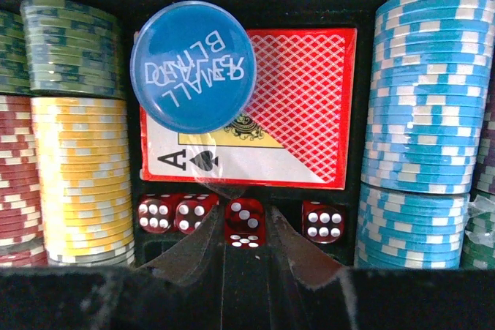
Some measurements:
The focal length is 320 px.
### How far away is the blue disc located at [193, 65] from the hand's fingertips?
Estimated at 6.9 cm.

### is the red die located at [322, 216] left of the jaws
No.

### Is the yellow disc located at [38, 102] further left than the gripper is?
Yes.

### How far should I advance the hand so its fingertips are level with the yellow disc located at [38, 102]?
2.1 cm more.

